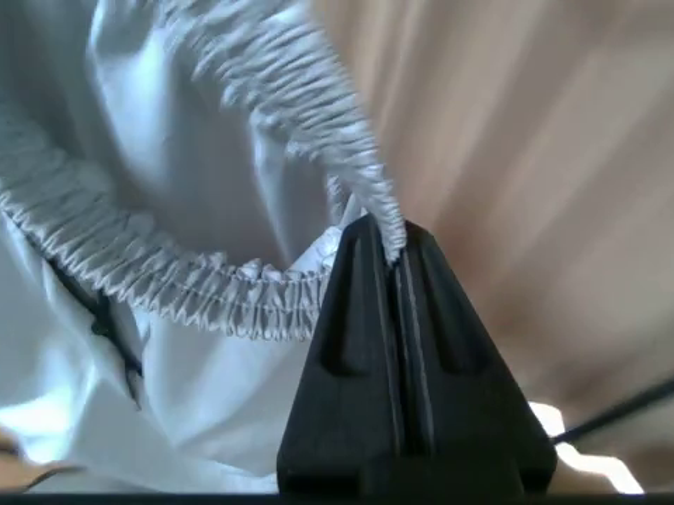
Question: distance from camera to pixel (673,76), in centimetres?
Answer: Close to 55.7 centimetres.

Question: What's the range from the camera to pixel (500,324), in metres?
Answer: 1.040 metres from the camera.

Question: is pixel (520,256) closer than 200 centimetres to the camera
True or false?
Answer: true

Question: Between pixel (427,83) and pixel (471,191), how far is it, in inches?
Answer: roughly 8.6 inches

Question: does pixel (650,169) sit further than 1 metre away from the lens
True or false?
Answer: false

